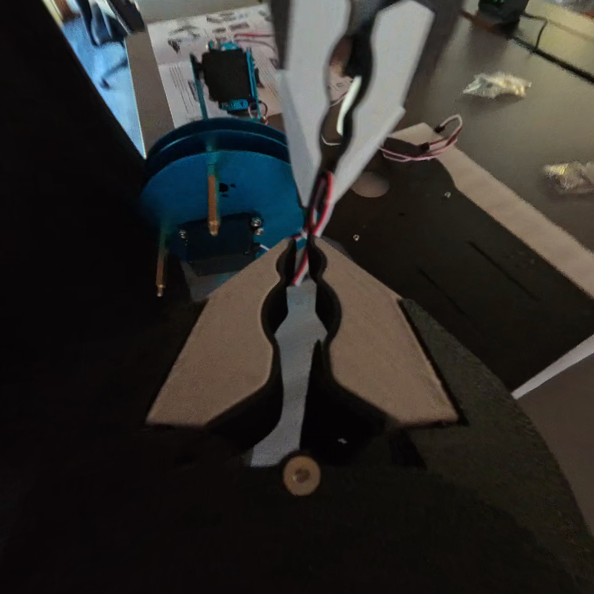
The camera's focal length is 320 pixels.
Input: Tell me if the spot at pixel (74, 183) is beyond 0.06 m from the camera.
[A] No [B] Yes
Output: B
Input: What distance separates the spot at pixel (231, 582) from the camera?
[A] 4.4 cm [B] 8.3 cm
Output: A
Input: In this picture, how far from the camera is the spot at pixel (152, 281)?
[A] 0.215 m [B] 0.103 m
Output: A
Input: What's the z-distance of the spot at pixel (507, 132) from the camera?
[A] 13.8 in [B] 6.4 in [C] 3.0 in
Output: A
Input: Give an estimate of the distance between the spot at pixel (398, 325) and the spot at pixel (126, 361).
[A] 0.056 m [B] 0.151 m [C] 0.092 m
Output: B
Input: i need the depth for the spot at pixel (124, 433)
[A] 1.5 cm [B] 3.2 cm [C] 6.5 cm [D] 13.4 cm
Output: C
